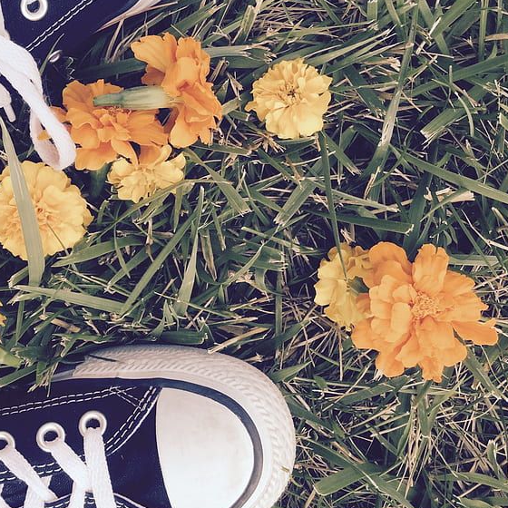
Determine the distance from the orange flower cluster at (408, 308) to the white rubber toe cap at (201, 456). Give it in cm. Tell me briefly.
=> I get 11.8 centimeters.
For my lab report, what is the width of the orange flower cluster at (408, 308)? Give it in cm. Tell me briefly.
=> I'd say 6.9 centimeters.
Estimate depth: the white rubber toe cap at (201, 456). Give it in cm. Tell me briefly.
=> 53.1 centimeters from the camera.
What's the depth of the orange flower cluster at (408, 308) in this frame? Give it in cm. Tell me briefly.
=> 47.4 centimeters.
